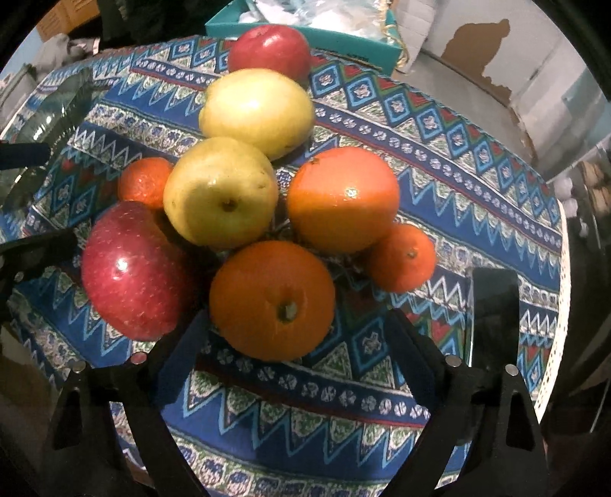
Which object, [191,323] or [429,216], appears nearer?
[191,323]

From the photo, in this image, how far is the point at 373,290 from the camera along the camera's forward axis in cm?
15.5

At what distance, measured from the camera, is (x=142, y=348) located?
12.3 cm

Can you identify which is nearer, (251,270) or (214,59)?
(251,270)

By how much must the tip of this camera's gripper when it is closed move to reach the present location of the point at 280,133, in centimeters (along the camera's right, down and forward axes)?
(-1.0, -10.7, 0.6)

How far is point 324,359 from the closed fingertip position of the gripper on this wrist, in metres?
0.040

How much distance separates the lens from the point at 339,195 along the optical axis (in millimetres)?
112

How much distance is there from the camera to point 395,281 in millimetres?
128

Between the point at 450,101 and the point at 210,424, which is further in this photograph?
the point at 450,101

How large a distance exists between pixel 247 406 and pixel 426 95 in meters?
0.313

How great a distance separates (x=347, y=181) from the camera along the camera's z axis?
111 millimetres

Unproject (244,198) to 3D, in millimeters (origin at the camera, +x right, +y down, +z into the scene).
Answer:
(-21, -21, 96)

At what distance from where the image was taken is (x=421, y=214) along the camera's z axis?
17.2cm

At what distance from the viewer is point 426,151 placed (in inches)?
7.12

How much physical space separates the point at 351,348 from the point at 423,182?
5.83 inches

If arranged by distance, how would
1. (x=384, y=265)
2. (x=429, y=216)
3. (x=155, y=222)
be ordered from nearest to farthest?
(x=155, y=222)
(x=384, y=265)
(x=429, y=216)

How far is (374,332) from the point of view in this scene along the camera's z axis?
0.147 m

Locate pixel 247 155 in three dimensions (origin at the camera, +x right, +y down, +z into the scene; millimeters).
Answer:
(-22, -43, 102)

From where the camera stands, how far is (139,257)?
3.24 inches

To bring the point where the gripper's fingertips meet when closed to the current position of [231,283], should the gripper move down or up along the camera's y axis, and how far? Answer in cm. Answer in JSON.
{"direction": "up", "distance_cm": 2.1}

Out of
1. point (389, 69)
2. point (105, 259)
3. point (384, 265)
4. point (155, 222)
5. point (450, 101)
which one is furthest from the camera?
point (450, 101)

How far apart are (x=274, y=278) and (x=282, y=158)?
11.3cm

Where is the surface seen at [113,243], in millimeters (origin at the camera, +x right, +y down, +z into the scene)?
(-76, -2, 78)

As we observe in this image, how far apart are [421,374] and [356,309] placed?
0.083 metres

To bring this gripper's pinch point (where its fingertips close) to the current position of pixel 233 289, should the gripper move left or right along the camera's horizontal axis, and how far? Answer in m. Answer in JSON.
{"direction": "left", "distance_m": 0.028}

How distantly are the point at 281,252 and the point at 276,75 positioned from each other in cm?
11.4
